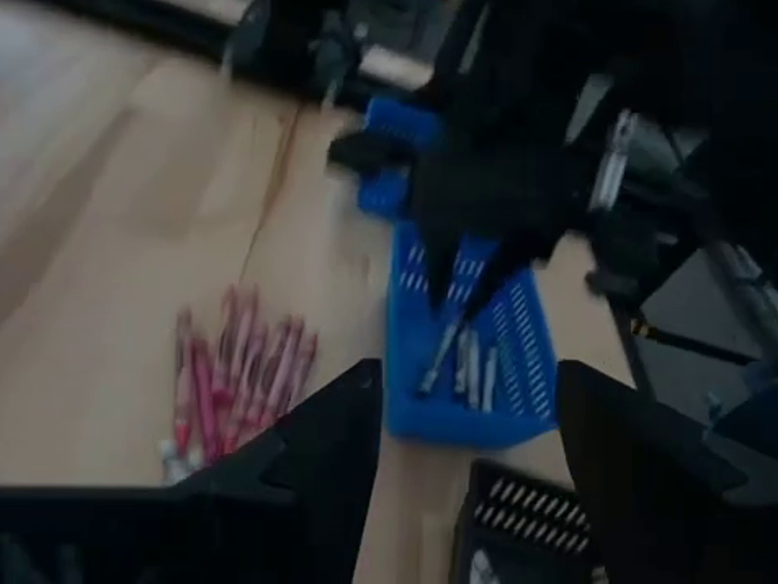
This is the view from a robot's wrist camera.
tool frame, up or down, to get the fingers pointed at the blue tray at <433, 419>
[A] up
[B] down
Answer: [B]
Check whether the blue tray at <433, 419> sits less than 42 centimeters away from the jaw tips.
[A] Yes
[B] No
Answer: [A]
